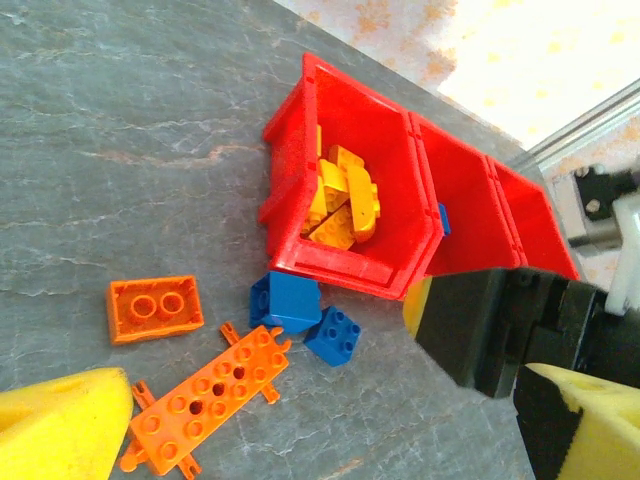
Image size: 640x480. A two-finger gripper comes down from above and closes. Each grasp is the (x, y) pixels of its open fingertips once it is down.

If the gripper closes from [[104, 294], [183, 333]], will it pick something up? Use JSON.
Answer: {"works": false, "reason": "finger_hits_object"}

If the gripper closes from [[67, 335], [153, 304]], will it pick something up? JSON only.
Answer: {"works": false, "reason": "finger_hits_object"}

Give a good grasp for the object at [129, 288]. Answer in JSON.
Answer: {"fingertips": [[145, 271], [157, 358]]}

